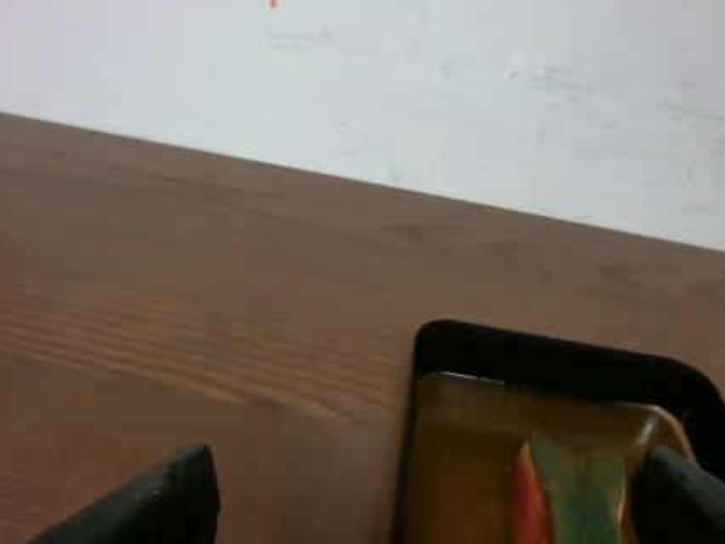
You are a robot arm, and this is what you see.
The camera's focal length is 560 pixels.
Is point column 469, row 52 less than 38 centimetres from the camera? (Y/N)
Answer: N
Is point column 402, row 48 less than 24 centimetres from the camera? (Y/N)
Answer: N
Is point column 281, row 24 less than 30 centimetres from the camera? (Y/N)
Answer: N
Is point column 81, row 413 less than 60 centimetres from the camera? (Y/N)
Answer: Y
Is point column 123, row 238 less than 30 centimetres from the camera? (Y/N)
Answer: N
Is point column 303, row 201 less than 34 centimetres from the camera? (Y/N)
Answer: N
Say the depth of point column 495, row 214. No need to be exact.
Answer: Point column 495, row 214 sits about 59 centimetres away.
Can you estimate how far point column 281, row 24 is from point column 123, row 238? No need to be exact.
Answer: About 26 centimetres.
